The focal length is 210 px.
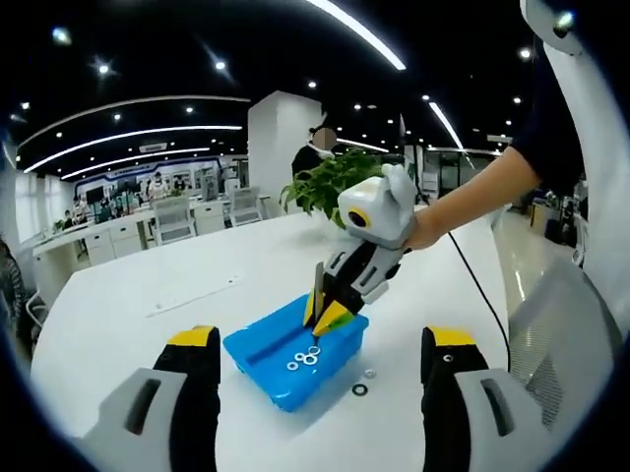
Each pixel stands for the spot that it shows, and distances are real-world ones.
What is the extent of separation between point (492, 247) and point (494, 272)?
0.883 feet

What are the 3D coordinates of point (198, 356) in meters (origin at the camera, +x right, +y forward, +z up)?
(-0.052, 0.067, -0.052)

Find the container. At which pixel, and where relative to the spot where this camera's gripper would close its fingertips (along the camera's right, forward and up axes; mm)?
(262, 348), offset (-88, 152, -108)

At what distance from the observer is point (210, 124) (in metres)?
4.025

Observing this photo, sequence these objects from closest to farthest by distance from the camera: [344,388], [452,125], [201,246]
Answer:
[344,388] → [201,246] → [452,125]

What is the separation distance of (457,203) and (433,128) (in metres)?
5.590

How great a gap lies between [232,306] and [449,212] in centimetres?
41.7

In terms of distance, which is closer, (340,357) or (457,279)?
(340,357)

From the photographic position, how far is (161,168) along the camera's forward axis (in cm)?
436.0

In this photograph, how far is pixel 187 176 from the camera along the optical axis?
4894 millimetres

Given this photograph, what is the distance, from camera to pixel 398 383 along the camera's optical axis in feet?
0.660

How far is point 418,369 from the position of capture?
21.6 centimetres

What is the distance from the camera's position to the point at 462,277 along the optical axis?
0.435 meters

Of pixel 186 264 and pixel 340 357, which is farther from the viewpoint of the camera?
pixel 186 264

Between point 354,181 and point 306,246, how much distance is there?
11.06 inches

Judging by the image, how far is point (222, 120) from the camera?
13.389 feet

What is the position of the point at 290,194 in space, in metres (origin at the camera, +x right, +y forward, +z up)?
(-0.103, 0.739, 0.153)

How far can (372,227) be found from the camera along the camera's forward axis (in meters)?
0.208

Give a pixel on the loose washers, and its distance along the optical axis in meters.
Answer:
[359, 388], 0.202 meters
